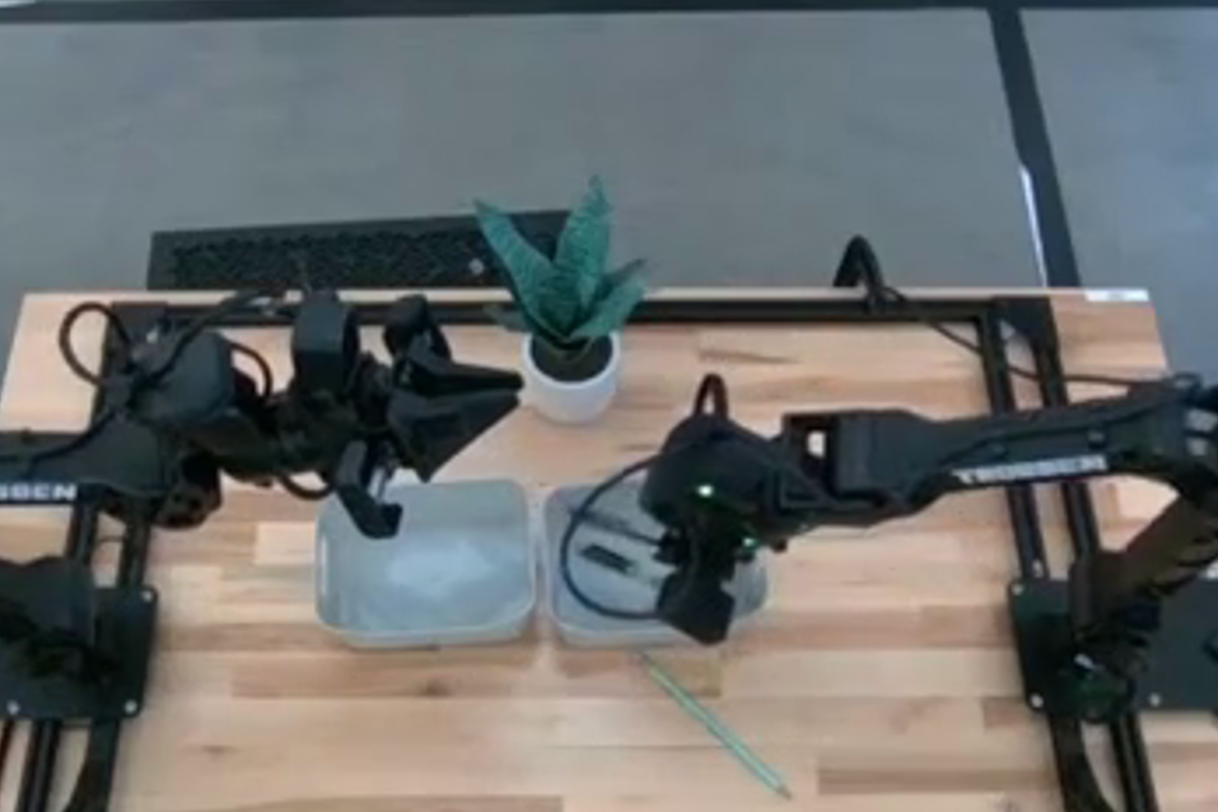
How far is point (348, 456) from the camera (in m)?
0.645
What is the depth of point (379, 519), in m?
0.655
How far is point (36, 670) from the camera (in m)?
0.936
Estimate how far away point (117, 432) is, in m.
0.735
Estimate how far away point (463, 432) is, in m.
0.697
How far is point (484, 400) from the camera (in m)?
0.685
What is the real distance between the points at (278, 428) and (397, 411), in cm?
9.2
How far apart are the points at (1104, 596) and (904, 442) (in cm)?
27.4
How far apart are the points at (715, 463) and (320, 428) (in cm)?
27.1
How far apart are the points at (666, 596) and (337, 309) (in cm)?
35.2
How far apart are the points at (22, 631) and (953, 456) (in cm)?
71.8
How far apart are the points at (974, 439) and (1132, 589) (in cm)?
23.9
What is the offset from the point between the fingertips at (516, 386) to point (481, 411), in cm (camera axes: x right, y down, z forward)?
-2.1, 1.6, -0.6
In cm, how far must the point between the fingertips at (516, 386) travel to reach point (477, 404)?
2.8
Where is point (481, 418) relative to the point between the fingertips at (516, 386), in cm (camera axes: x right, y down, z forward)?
-2.2, 2.0, -0.3
